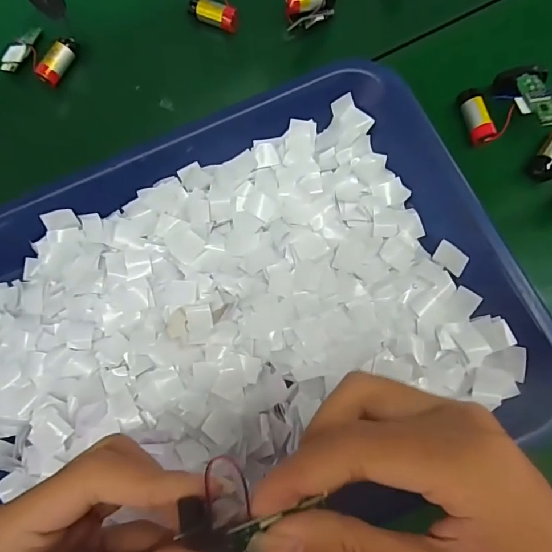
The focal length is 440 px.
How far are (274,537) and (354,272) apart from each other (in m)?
0.160

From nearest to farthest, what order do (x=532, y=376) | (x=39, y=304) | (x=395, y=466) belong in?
(x=395, y=466), (x=532, y=376), (x=39, y=304)

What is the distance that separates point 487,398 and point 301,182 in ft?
0.549

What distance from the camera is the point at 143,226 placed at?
0.938 feet

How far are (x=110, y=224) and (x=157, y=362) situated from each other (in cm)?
9.4

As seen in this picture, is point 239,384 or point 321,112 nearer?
point 239,384

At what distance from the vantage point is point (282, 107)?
0.943 feet

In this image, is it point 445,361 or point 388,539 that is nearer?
point 388,539

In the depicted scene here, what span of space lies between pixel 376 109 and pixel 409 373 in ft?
0.558

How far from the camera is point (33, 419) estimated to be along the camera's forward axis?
0.252m

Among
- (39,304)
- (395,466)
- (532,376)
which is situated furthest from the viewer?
(39,304)

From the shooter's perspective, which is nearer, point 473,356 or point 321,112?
point 473,356

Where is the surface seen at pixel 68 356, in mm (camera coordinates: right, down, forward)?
(-123, 48, 262)

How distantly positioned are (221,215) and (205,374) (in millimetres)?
102

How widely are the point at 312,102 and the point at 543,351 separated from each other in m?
0.202

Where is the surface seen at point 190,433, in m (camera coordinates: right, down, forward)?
(-0.049, 0.090, 0.253)

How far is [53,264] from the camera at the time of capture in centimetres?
28.1

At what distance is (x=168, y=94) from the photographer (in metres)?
0.335

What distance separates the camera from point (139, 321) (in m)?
0.267

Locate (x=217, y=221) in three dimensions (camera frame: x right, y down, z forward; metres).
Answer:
(-0.038, -0.035, 0.287)

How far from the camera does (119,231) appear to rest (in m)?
0.283

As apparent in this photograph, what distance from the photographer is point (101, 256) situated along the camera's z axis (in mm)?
280

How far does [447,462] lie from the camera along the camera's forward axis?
13.2 cm
